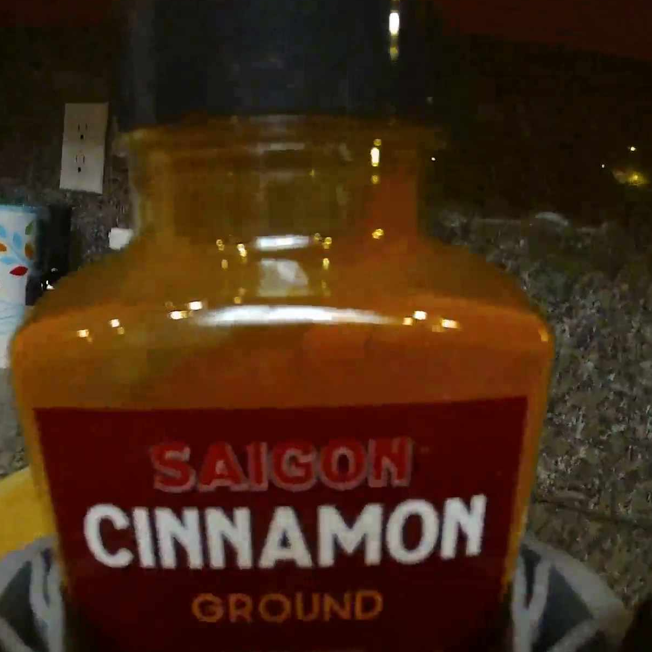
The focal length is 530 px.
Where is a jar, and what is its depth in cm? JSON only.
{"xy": [282, 407], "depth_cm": 6.7}
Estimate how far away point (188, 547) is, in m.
0.073
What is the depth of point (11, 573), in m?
0.083
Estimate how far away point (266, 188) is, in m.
0.071
